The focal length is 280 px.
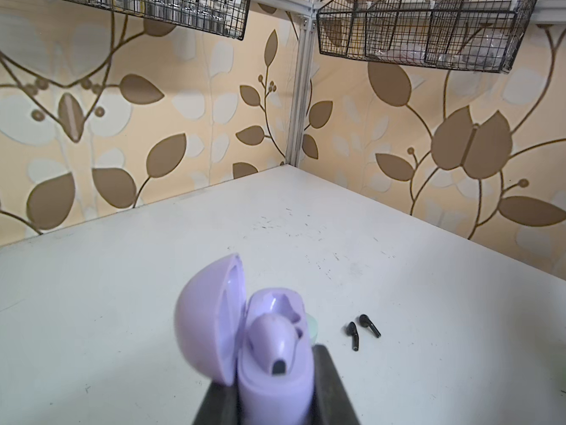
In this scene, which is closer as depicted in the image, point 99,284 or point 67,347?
point 67,347

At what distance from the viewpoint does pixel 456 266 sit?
531 mm

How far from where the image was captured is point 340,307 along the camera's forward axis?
16.19 inches

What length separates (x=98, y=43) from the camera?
0.457 meters

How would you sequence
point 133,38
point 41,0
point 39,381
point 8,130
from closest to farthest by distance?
point 39,381 < point 41,0 < point 8,130 < point 133,38

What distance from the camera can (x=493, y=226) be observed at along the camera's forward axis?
64.4 cm

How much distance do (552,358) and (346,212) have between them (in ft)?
1.284

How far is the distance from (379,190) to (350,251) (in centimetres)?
32.7

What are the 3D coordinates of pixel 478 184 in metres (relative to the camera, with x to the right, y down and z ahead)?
(0.438, -0.059, 0.642)

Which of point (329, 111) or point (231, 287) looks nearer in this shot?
point (231, 287)

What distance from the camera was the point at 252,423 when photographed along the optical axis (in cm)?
7.1

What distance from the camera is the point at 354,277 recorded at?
1.549ft

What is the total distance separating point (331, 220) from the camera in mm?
622

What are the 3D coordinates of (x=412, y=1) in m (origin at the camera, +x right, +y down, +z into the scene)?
(0.286, -0.436, 0.612)

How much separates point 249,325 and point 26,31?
54.6 centimetres

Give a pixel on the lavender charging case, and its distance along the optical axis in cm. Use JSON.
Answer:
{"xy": [269, 406], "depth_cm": 6.8}

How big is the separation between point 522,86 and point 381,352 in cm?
55.5

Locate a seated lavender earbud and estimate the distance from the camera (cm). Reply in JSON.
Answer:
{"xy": [274, 340], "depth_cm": 7.2}

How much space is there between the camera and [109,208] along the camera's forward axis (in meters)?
0.570
